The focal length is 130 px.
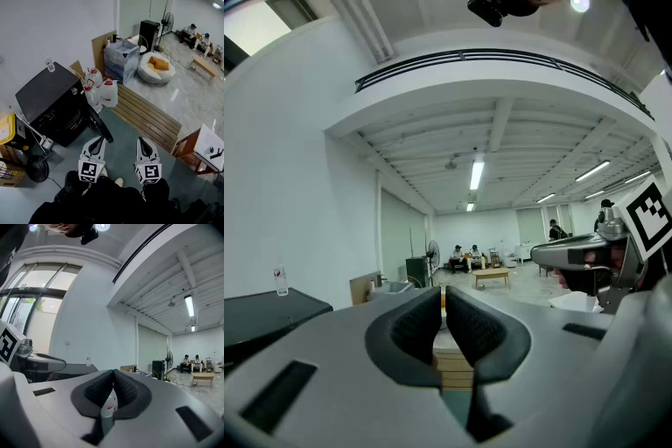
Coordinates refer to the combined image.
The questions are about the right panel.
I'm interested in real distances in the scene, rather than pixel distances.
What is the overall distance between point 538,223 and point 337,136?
6.231 metres

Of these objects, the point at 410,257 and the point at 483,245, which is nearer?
the point at 410,257

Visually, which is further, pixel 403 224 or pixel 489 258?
pixel 489 258

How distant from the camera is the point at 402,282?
2.010 m

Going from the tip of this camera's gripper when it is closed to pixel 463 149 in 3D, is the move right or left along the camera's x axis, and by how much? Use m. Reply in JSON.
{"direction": "right", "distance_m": 0.294}

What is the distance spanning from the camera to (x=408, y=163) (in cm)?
251.8

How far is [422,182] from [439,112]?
6.935 ft

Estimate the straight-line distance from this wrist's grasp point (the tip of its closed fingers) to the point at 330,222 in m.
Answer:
1.776

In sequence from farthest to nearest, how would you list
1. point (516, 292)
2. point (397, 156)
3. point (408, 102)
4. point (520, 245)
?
point (520, 245) > point (516, 292) > point (397, 156) > point (408, 102)

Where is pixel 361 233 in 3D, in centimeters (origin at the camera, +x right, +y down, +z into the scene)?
(-129.9, 15.9, 177.6)

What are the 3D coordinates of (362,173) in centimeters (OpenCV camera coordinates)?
(-139.1, -82.2, 184.4)

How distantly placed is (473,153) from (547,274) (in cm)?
417.9

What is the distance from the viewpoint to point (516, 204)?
4787 mm

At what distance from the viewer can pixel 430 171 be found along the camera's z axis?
116.33 inches

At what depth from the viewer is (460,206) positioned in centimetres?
476.0

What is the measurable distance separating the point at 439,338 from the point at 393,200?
3058 mm

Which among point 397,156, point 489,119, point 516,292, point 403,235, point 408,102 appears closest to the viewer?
point 408,102

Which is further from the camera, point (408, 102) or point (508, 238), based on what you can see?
point (508, 238)

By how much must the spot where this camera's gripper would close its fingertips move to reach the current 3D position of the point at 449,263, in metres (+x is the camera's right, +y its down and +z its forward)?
(0.085, 1.471, 4.827)

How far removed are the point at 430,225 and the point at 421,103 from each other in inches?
162.54

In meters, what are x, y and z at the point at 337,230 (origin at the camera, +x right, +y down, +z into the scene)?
(-1.351, 0.089, 1.326)

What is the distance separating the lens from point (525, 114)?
151.0cm

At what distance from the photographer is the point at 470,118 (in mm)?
1591

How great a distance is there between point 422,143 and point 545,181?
3619mm

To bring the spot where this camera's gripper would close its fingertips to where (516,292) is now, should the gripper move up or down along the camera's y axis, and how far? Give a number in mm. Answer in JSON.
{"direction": "down", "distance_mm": 1644}

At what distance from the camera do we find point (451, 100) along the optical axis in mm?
1023

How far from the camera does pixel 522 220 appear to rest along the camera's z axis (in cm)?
481.2
